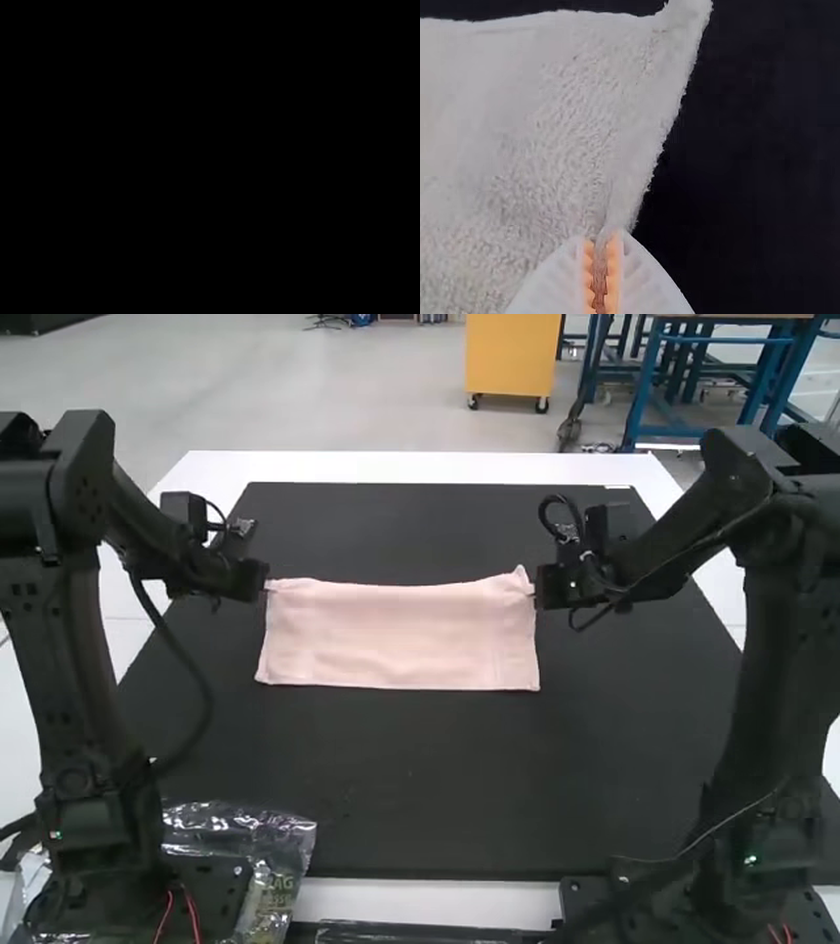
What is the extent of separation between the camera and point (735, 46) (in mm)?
213

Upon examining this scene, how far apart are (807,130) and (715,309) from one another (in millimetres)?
71

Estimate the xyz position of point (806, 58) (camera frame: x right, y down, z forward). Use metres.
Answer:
(0.069, -0.038, 0.205)

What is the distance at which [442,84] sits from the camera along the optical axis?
22.0 centimetres

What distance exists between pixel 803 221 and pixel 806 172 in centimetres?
1.8

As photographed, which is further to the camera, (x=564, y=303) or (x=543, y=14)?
(x=543, y=14)

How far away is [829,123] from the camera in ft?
0.629

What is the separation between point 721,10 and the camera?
0.222 meters

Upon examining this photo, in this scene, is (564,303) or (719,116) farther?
(719,116)

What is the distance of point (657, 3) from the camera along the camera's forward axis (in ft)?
0.750

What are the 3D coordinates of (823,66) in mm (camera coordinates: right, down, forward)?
(75, -35, 203)

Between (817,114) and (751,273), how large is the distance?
0.064m

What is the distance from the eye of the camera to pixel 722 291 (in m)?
0.171

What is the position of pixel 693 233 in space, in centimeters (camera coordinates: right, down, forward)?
(2.1, 2.5, 18.1)

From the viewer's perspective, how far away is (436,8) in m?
0.251

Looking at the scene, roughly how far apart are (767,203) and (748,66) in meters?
0.056

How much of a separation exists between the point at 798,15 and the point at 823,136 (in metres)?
0.057

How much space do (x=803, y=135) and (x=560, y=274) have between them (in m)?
0.103

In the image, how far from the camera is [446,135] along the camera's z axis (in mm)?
208

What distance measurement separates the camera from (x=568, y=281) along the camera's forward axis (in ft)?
0.434

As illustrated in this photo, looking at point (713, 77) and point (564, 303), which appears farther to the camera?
point (713, 77)
